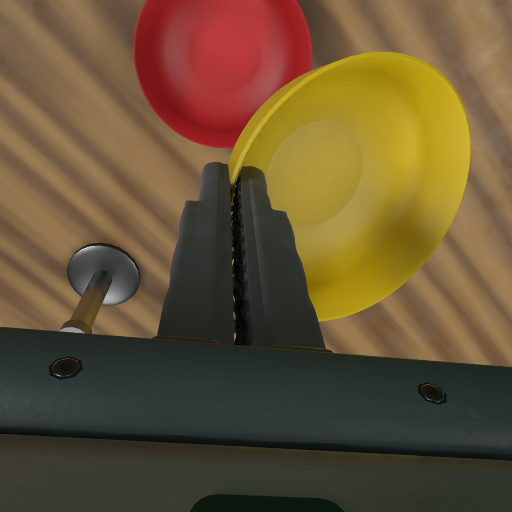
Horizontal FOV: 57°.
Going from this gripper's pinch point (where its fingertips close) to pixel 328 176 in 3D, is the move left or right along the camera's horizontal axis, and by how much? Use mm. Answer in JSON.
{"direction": "right", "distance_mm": 49}

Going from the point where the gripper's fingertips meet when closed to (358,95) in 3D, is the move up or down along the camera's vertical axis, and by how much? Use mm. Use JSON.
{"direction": "up", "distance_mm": 47}

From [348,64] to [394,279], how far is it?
118mm

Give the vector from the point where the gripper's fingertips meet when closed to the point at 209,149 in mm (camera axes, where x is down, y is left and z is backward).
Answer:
(-89, 40, -309)

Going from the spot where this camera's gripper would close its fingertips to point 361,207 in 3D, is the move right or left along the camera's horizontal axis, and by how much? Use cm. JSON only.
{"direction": "right", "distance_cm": 7.0}

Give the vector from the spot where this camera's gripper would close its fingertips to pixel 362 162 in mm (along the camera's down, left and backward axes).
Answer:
(-21, -68, -42)

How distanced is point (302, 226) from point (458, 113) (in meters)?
0.09

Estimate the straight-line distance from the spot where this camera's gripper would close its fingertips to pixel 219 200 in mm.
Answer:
45

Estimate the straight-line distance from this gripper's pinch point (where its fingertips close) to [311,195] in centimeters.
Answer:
5.6

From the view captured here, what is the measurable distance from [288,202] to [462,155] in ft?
0.28

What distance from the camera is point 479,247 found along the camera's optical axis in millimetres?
586

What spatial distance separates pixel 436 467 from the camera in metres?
0.06

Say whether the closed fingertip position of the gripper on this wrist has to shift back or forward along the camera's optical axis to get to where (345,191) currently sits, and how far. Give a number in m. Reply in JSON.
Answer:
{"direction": "forward", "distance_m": 0.047}

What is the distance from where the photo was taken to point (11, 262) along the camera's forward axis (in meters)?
0.58

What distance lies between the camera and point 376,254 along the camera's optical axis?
0.855ft

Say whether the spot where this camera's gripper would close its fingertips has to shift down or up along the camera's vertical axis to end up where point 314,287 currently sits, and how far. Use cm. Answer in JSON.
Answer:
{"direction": "down", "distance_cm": 4.6}

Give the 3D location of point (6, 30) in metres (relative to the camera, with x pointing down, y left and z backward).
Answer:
(-0.219, 0.242, -0.452)

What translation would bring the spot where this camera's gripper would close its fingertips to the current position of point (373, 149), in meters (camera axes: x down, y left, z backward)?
(-0.027, -0.073, -0.039)

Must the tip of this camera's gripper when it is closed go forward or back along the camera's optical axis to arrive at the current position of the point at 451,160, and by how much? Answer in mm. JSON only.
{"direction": "forward", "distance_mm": 25}

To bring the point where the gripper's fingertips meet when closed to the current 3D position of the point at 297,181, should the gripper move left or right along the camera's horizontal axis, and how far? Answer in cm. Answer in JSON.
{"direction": "right", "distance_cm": 3.2}
